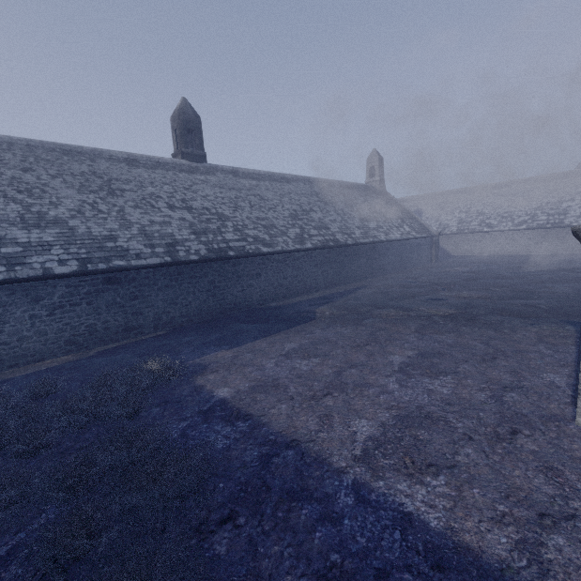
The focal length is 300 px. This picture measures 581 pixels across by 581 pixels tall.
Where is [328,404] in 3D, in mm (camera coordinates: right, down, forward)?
(777, 2359, 6289)

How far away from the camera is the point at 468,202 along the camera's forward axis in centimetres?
4082

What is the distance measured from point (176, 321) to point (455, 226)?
38.4 metres

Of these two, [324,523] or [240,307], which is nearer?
[324,523]

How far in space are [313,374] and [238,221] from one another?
39.1ft

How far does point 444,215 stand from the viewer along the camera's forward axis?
41627 millimetres

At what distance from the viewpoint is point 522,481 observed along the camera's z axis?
408 cm

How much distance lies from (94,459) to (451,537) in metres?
4.91

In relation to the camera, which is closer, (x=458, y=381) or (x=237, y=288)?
(x=458, y=381)

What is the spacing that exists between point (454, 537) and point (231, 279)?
512 inches

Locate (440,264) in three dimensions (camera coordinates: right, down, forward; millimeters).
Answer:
(15093, -2672, 30336)

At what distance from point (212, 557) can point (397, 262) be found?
26.3m

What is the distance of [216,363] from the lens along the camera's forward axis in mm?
8851

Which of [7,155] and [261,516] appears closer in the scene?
[261,516]

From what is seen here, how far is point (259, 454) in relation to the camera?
4930 mm

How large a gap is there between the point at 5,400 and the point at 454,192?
165ft

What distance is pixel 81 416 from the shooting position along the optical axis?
591cm

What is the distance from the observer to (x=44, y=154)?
14.1 m

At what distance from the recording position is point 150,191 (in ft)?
51.3

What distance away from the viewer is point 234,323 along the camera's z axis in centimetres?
1325

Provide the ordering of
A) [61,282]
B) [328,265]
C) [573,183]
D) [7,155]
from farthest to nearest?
[573,183], [328,265], [7,155], [61,282]

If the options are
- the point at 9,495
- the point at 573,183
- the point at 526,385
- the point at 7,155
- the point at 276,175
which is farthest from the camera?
the point at 573,183

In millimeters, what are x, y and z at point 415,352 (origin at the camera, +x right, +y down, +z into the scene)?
(3565, 1765, 8646)
